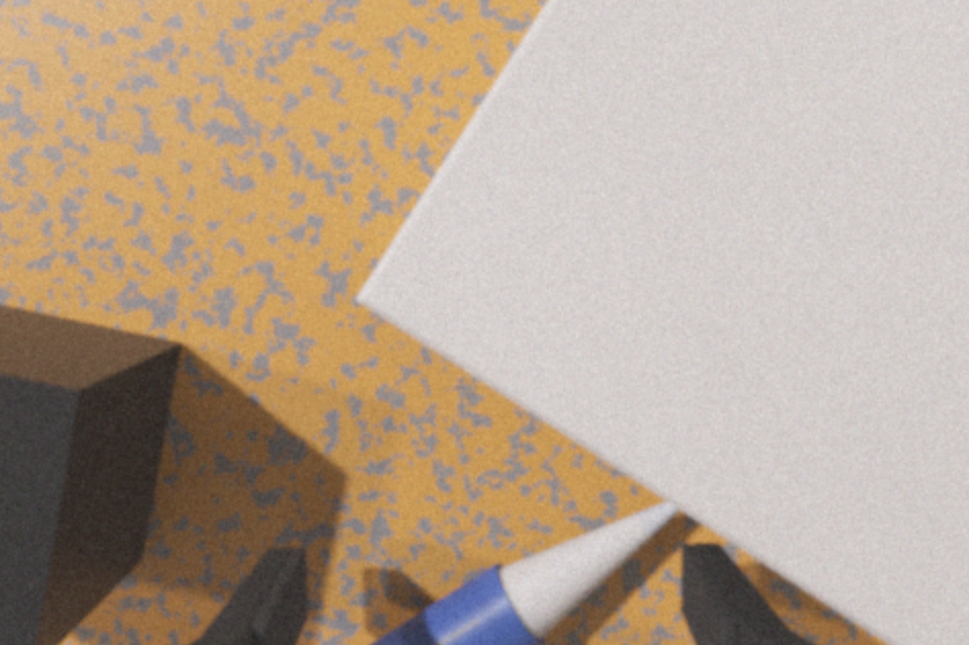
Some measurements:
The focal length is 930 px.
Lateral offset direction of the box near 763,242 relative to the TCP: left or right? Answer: right
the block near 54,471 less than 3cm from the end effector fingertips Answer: no
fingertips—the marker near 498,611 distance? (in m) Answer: ~0.007m
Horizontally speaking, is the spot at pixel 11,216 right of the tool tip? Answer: no
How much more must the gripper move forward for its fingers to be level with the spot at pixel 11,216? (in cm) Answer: ~1.9cm
